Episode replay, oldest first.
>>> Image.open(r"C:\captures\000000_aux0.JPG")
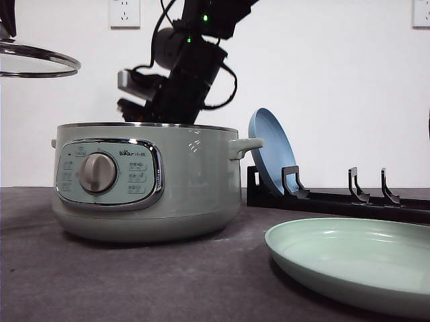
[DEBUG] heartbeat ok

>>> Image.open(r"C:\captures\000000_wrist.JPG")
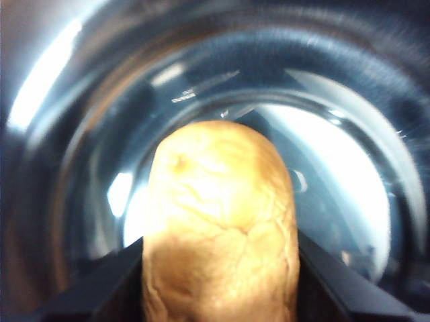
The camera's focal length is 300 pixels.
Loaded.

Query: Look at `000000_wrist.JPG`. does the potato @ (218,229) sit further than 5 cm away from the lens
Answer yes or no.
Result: yes
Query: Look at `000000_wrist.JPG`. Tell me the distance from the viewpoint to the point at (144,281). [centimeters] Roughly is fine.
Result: 9
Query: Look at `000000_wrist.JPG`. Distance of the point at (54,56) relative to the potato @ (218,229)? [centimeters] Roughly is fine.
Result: 9
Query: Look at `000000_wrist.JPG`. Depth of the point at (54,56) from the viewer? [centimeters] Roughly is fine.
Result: 12
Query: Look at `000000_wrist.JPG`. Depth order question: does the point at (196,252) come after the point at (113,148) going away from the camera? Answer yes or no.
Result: no
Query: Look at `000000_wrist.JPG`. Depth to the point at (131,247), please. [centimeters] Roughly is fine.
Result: 10
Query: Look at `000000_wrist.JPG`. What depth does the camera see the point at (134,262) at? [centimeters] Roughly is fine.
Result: 9
